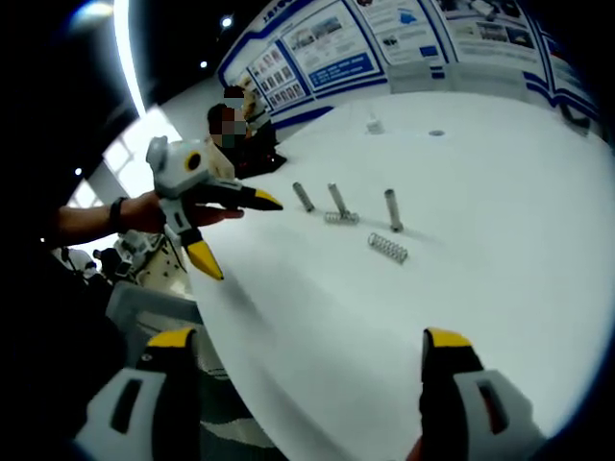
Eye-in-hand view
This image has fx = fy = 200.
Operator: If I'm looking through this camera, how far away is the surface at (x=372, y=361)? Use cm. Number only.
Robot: 14.7
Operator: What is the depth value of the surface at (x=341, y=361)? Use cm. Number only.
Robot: 15.9
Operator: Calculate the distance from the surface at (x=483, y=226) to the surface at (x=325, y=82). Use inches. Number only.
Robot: 109.4
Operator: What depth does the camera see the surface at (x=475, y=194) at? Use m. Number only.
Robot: 0.207
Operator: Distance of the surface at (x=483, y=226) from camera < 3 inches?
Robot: No
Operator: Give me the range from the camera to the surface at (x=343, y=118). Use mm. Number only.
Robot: 724
